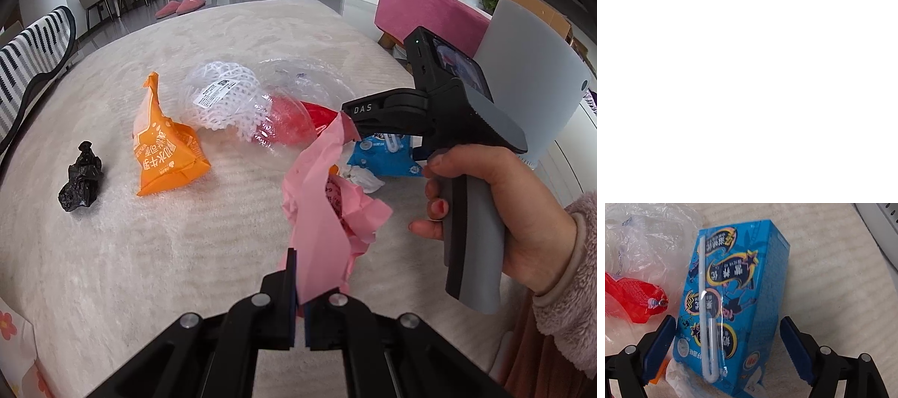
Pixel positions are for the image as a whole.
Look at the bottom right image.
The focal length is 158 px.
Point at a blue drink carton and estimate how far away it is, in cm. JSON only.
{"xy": [728, 297], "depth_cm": 10.4}
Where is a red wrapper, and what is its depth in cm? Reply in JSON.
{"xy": [633, 297], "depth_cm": 14.0}
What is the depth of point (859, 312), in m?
0.132
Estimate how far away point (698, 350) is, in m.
0.106
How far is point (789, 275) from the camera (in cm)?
16.2
